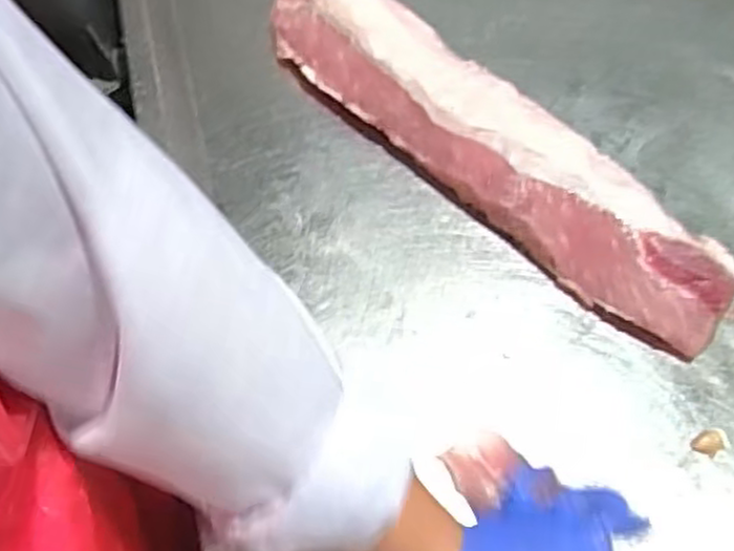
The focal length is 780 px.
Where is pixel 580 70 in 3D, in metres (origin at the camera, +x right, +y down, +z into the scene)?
(0.208, -0.199, 0.753)

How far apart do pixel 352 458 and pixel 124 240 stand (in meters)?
0.165

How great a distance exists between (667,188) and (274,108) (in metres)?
0.364

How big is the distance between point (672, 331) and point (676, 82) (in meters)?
0.282

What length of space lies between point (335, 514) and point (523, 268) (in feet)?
1.065

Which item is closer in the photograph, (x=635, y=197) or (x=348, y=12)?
(x=635, y=197)

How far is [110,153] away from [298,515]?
0.195 metres

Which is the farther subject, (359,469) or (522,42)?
(522,42)

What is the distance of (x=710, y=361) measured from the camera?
603mm

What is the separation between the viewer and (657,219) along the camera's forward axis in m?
0.603

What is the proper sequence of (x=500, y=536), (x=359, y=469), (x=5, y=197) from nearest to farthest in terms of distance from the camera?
(x=5, y=197), (x=359, y=469), (x=500, y=536)

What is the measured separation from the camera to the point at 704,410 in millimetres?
583

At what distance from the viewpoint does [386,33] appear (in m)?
0.697

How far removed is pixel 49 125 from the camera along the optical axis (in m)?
0.264

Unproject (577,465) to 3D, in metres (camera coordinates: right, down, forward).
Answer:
(0.153, 0.138, 0.558)

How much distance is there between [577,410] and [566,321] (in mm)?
75

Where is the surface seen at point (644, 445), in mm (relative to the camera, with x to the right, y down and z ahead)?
(205, 125, 567)

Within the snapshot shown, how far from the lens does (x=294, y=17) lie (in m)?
0.741

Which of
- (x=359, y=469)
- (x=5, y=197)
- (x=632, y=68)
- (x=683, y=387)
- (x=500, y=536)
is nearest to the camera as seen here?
(x=5, y=197)

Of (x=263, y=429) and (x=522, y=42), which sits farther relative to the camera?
(x=522, y=42)

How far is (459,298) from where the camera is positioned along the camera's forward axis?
0.624m

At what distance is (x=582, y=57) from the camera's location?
0.763 m

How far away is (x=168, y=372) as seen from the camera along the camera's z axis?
31.2 centimetres
